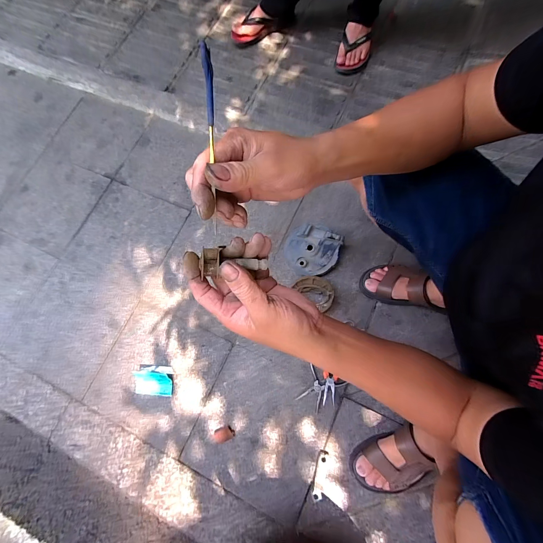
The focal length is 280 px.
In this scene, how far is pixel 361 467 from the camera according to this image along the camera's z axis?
0.58m

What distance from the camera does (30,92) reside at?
1007 millimetres

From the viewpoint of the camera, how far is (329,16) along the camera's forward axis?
1.01 meters

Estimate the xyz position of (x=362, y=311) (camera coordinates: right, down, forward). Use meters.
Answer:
(0.239, 0.104, 0.724)

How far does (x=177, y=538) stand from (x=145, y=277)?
2.046 ft

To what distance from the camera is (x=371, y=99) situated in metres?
0.90

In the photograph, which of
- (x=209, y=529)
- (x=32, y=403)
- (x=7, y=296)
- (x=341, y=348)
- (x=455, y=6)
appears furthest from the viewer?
(x=455, y=6)

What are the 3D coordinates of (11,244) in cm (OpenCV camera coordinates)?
(-79.9, -8.2, 85.4)

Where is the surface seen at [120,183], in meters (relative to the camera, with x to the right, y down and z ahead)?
(-0.485, -0.283, 0.892)

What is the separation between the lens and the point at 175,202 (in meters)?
0.86

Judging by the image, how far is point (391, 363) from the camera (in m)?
0.32

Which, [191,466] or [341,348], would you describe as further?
[191,466]

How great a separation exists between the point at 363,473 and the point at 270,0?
55.22 inches

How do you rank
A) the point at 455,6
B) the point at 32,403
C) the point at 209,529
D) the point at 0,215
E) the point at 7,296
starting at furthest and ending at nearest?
the point at 455,6
the point at 0,215
the point at 7,296
the point at 32,403
the point at 209,529

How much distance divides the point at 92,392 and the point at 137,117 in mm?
872

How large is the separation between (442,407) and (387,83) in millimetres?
997

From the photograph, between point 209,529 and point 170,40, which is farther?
point 170,40

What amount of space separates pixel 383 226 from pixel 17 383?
0.98 metres

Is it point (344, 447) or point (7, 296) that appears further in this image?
point (7, 296)

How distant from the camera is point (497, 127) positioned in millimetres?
304

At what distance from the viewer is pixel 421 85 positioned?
90.2cm

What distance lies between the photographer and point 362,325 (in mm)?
711

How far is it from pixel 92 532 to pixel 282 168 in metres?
0.89
